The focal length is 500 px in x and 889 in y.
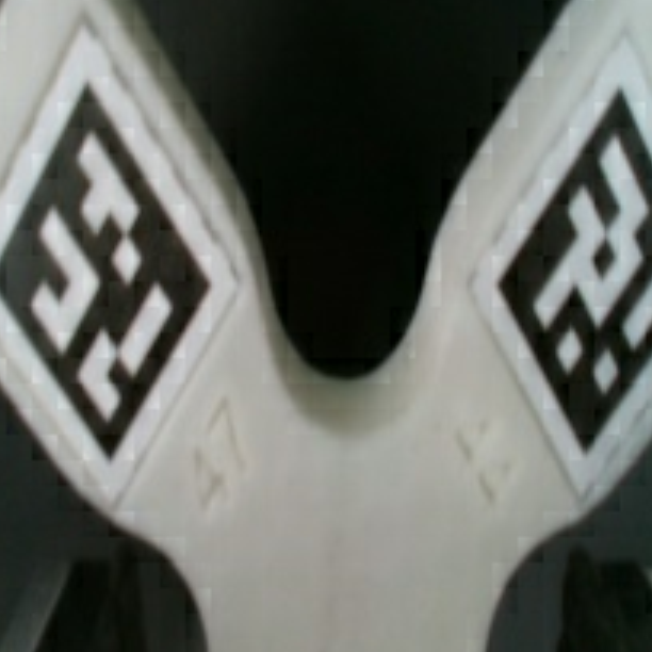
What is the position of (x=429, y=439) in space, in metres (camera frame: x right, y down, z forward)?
(0.014, 0.008, 0.066)

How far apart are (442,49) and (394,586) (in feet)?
0.193

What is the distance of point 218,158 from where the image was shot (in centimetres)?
6.4

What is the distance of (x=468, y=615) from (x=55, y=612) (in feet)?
0.186

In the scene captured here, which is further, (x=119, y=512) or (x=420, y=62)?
(x=420, y=62)

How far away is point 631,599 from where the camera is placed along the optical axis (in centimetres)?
7.1

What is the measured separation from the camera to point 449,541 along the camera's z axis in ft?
0.226

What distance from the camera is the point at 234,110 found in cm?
9.8

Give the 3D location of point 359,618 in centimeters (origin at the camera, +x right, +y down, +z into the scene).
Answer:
(0.5, 2.3, 7.0)

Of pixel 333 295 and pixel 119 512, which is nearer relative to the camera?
pixel 119 512

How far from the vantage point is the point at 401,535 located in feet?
0.224

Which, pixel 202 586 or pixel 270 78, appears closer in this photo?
pixel 202 586

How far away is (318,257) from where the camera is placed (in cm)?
10.3

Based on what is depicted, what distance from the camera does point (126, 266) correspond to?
0.199 feet

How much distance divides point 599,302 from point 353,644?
41 millimetres

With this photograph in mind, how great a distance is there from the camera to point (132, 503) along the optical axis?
0.066m

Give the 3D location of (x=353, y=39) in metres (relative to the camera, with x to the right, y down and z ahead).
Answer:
(0.005, -0.031, 0.097)

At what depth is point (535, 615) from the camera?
0.393 ft

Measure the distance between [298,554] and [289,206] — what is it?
0.045 meters

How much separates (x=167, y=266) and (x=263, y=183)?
0.136 feet

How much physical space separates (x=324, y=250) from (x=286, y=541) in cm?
4.3
